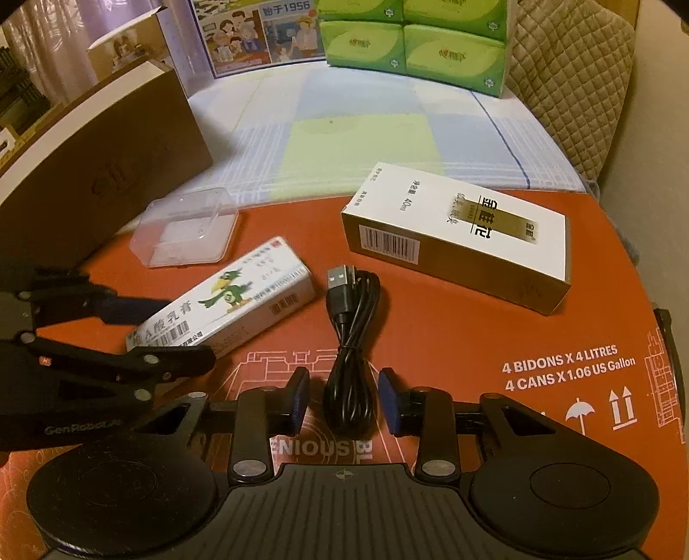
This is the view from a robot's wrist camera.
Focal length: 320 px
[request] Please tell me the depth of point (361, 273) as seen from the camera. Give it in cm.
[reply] around 17.7 centimetres
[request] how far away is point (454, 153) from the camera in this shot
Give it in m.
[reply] around 0.264 metres
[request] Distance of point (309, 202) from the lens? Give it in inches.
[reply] around 9.8 inches
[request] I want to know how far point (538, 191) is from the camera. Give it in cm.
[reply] around 23.2 centimetres
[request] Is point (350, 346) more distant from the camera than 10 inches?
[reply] no
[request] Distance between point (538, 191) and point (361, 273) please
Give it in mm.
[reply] around 186 millimetres
